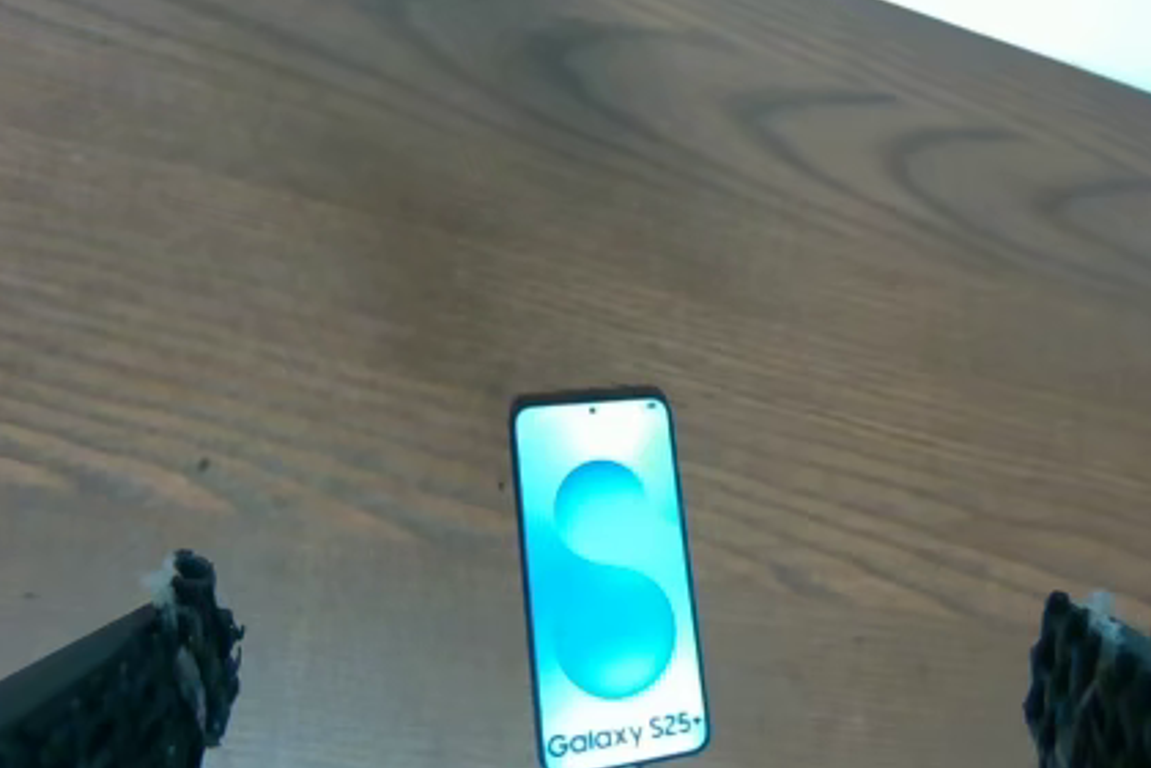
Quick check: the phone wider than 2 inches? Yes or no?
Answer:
yes
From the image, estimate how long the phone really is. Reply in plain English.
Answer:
6.4 inches end to end.
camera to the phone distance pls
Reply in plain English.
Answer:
15.0 inches from the camera.
